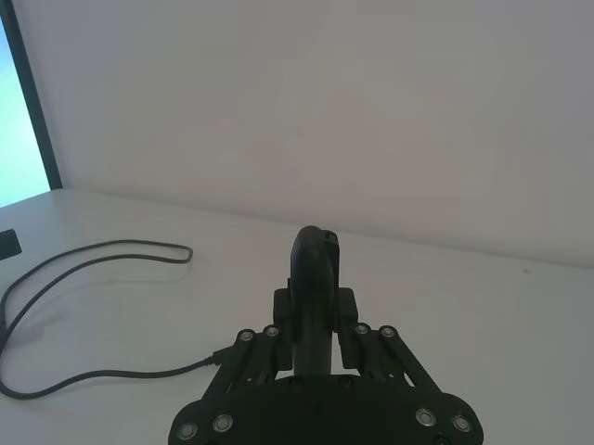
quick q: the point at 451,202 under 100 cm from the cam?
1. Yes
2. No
1. Yes
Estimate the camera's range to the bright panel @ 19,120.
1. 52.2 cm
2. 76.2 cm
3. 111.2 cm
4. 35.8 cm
2. 76.2 cm
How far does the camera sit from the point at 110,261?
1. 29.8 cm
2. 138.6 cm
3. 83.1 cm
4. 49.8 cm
4. 49.8 cm
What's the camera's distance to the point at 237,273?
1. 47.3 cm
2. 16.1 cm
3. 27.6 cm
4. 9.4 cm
1. 47.3 cm
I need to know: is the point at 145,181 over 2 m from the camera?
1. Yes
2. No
2. No
